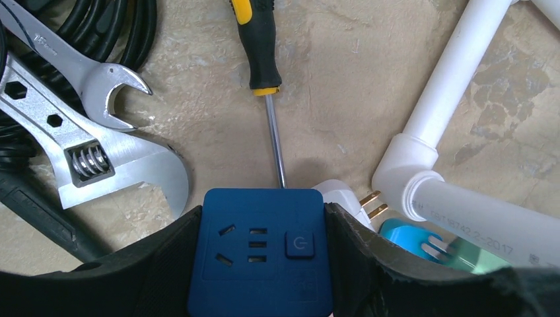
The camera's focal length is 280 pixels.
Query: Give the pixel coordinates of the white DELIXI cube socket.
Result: not found
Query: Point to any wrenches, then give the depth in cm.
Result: (132, 168), 16.0 cm
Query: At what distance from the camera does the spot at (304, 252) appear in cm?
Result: ~11.7 cm
